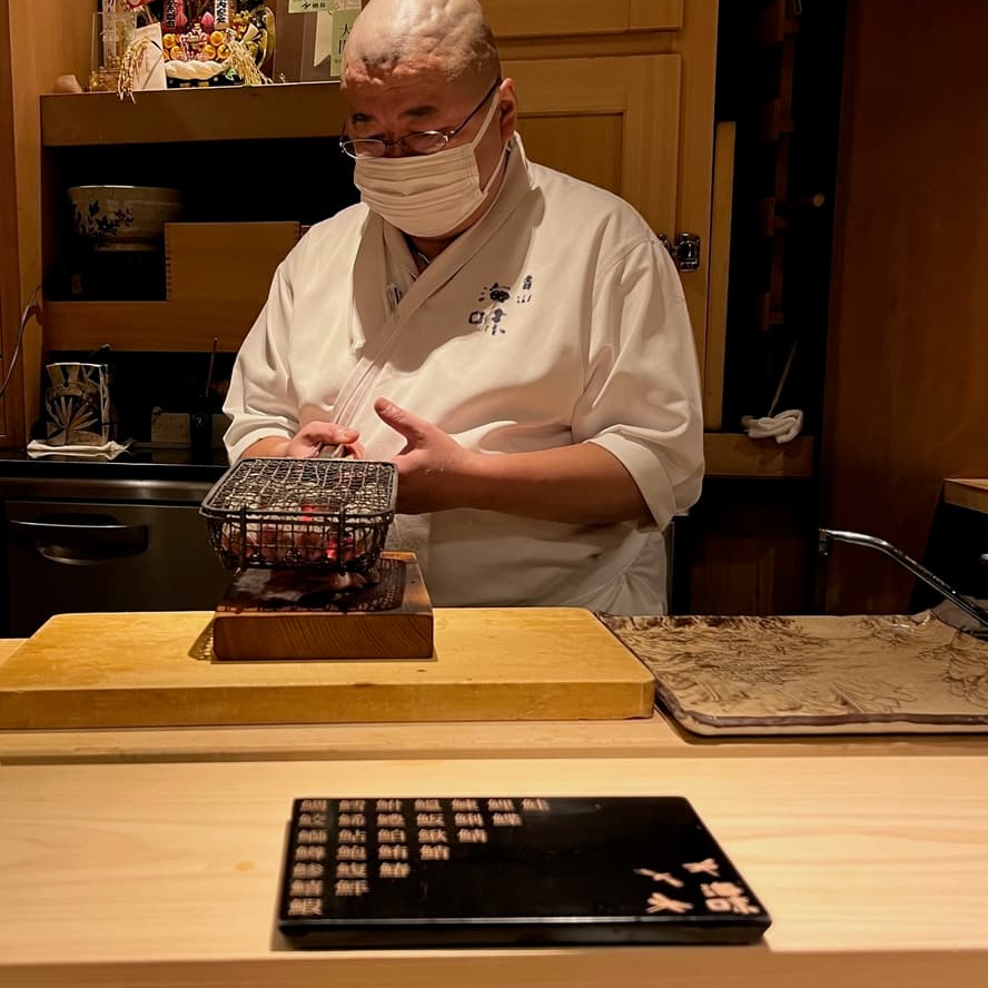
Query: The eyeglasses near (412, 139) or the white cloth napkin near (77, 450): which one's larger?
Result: The bigger one is the eyeglasses.
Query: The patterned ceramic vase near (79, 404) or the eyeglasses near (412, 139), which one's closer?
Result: The eyeglasses, by the look of it.
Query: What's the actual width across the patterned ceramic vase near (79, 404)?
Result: I'd say 0.3 ft.
